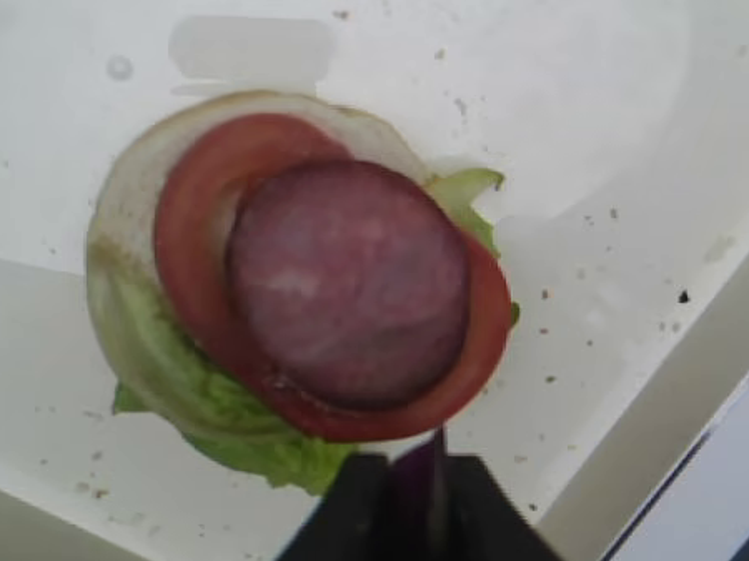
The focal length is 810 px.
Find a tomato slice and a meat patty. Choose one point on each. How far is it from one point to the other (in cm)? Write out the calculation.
Tomato slice: at (247, 148), depth ≈ 18.7 cm
Meat patty: at (347, 265), depth ≈ 18.3 cm
Gap across the image ≈ 3.5 cm
Depth gap = 18.7 - 18.3 = 0.4 cm
Straight-line distance = sqrt(gap across the image^2 + depth gap^2) = sqrt(3.5^2 + 0.4^2) = 3.5 cm
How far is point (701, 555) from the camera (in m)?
0.275
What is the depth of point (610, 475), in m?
0.246
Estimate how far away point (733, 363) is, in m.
0.230
